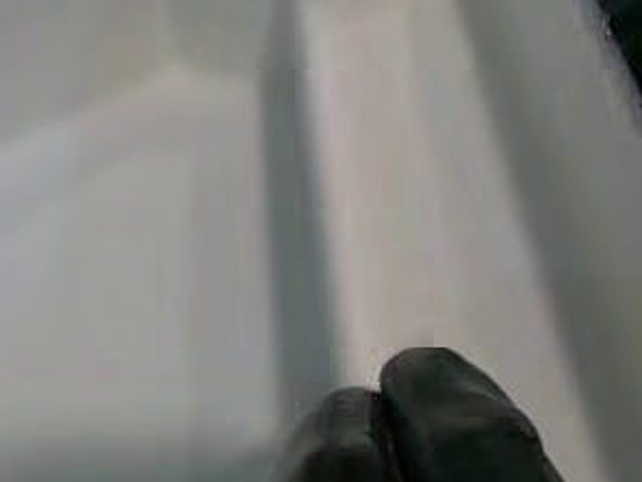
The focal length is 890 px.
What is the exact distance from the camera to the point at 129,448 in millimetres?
127

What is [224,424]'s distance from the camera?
0.122m

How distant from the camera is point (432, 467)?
7.2 centimetres

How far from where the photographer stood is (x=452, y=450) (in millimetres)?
72

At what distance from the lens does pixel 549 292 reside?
128 millimetres

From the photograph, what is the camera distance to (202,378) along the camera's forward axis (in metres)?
0.131

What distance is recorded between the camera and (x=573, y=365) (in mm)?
116

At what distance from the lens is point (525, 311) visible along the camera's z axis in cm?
12.6

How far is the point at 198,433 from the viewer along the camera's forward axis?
0.406ft
